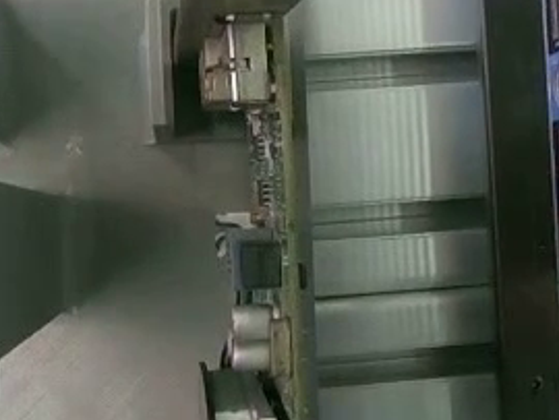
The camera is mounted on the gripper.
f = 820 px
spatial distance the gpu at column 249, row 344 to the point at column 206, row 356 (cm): 7
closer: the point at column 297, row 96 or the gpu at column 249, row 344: gpu at column 249, row 344
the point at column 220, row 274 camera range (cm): 21
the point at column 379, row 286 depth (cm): 22
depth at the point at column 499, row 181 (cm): 21
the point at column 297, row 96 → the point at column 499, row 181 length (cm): 6
